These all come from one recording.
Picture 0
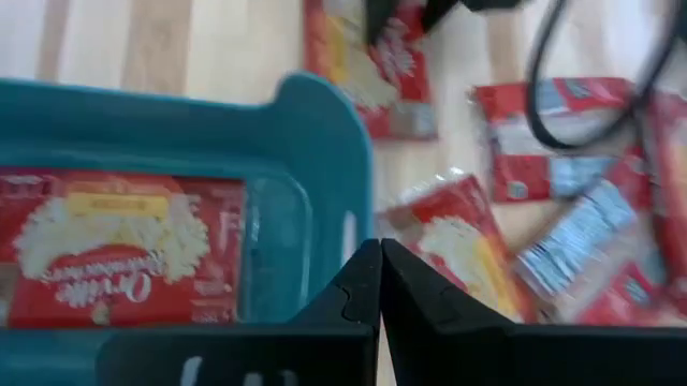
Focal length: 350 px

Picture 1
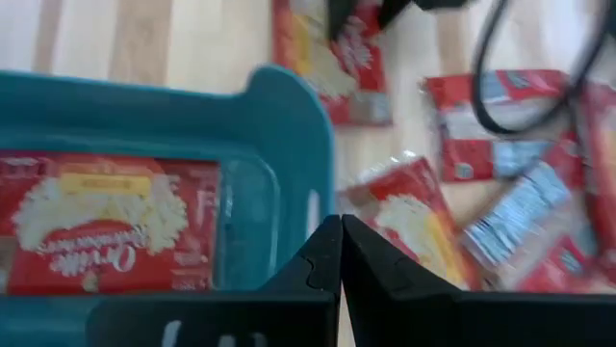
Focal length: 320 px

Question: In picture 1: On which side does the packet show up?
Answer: left

